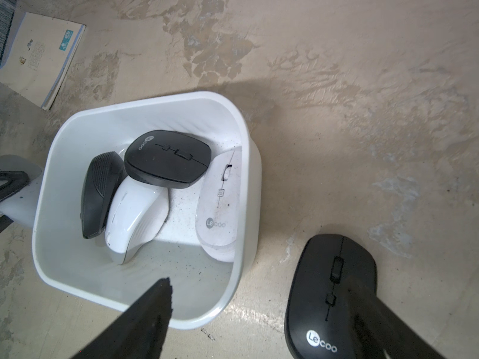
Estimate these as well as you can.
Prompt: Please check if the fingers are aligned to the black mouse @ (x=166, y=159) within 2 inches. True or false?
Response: false

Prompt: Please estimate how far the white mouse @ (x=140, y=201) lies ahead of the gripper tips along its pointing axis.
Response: About 4.9 inches, forward only.

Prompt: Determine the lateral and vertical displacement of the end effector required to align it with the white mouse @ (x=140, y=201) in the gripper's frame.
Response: Move the gripper 5.2 inches left and 1.3 inches down.

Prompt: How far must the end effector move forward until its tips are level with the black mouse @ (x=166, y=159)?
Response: 5.1 inches ahead.

